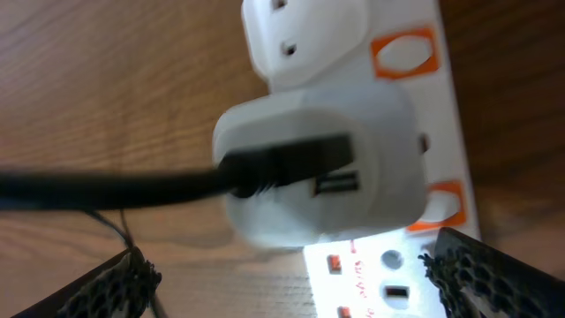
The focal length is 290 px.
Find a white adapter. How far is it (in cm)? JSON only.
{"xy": [303, 32], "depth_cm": 10.8}
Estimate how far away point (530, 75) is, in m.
0.102
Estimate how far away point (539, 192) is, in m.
0.105
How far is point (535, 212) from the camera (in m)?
0.107
